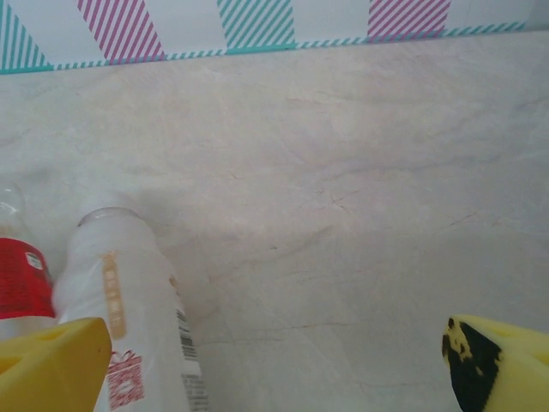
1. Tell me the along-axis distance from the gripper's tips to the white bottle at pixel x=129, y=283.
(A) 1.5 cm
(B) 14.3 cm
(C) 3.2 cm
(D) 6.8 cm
(D)
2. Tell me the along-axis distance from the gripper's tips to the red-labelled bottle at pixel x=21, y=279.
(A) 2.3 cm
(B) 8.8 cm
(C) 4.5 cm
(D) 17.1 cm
(B)
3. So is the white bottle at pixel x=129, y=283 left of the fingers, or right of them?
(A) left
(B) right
(A)
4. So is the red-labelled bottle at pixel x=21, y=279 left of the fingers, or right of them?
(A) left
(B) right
(A)
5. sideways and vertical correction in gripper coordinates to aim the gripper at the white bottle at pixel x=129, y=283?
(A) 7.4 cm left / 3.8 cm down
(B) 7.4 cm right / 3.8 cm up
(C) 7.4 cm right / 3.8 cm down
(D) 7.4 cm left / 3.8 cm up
(A)
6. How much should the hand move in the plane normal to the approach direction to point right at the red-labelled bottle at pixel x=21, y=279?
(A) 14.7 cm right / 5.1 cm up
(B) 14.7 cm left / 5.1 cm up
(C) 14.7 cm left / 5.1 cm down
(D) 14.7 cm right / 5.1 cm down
(C)
